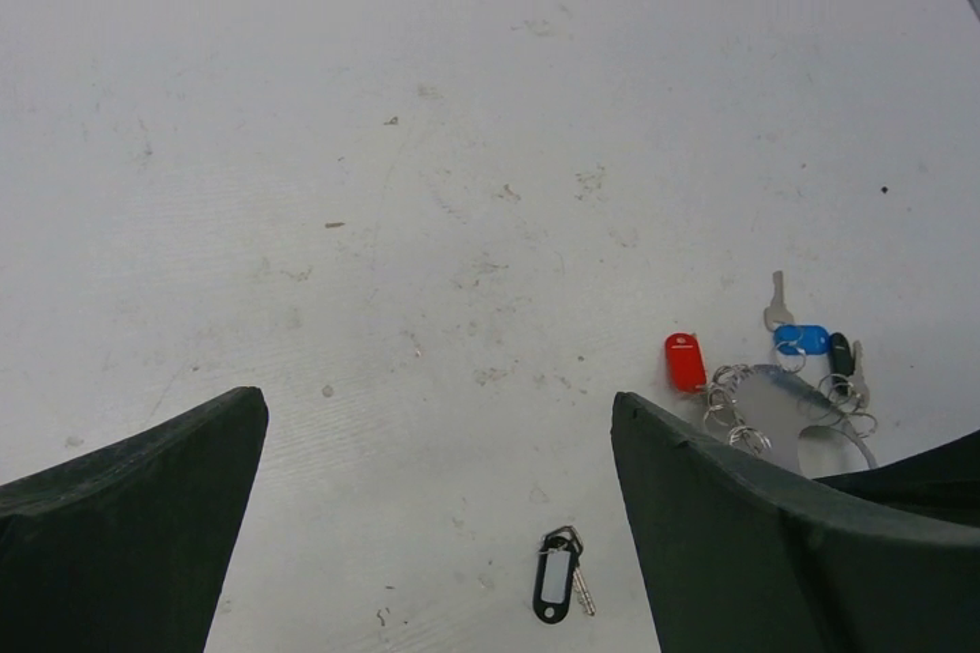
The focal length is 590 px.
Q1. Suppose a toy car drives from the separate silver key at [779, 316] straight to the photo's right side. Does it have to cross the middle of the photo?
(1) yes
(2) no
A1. 2

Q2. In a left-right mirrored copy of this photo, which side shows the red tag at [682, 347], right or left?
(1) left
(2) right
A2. 1

